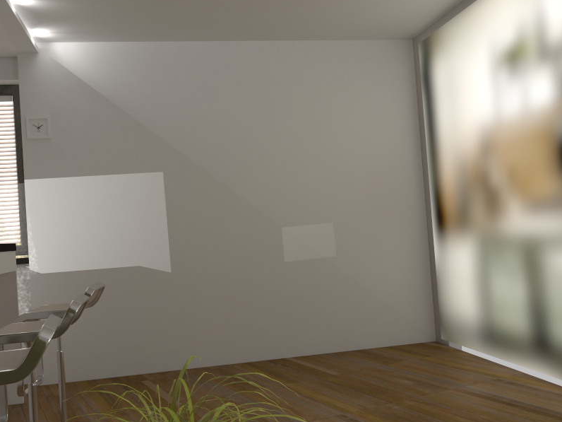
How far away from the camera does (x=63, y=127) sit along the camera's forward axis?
5.10 metres

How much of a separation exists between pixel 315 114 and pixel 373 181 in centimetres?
79

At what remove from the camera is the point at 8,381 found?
5.92ft

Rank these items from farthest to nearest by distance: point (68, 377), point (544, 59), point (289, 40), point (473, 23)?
point (289, 40)
point (68, 377)
point (473, 23)
point (544, 59)

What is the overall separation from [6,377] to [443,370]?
344 cm

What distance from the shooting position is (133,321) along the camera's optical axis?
16.8ft

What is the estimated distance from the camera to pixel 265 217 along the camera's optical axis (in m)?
5.39

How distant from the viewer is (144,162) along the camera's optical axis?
17.1ft

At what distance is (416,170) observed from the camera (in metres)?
5.69

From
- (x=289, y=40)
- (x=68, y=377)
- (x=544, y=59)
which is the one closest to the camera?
(x=544, y=59)

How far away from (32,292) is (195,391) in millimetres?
1611

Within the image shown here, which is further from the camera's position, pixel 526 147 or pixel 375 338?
pixel 375 338

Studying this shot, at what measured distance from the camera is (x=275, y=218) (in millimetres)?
5409

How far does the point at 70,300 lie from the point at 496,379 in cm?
328

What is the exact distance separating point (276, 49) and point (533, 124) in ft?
7.82

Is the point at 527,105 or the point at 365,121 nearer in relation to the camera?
the point at 527,105

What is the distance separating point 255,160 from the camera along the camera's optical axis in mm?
5400

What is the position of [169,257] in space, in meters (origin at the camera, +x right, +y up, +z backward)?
(-0.93, -0.39, -5.22)

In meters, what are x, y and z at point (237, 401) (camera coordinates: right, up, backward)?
(-0.28, -1.24, -4.08)

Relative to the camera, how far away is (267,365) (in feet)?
16.8

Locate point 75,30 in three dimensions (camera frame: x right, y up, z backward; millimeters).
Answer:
(-1597, 1402, -4856)

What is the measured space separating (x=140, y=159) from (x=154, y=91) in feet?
1.92
